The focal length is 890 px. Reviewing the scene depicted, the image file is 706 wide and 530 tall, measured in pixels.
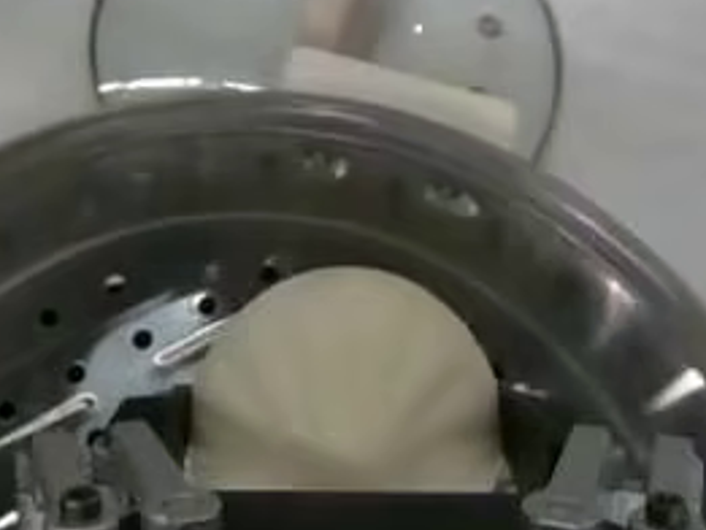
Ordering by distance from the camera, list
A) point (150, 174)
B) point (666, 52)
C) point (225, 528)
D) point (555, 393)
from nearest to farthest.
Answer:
point (225, 528), point (150, 174), point (555, 393), point (666, 52)

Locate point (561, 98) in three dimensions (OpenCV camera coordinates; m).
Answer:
(0.126, -0.101, 0.539)

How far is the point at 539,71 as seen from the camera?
0.54m

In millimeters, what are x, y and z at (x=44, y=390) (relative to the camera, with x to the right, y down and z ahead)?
(-102, 41, 291)

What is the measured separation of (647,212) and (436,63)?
0.15 m

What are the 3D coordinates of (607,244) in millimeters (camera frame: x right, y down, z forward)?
(71, -6, 254)

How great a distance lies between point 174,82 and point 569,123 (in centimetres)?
23.6

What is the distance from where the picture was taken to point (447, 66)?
535 mm

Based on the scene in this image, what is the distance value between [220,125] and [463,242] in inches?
3.61

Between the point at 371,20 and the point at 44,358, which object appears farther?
the point at 371,20

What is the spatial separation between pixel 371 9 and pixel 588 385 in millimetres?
291

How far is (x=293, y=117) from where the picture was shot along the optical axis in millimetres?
263

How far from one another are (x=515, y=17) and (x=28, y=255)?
369mm

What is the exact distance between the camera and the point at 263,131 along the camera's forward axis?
26.5cm

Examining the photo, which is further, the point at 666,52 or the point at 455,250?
the point at 666,52

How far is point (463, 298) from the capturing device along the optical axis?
315mm

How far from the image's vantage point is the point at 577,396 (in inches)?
11.92

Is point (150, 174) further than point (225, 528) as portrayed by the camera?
Yes

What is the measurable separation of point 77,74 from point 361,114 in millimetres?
300

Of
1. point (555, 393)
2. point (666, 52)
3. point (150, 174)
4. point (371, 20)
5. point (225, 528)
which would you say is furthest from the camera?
point (666, 52)

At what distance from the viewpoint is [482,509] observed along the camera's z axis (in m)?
0.16

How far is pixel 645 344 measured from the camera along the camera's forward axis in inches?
10.16

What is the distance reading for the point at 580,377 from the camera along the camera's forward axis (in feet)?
1.00
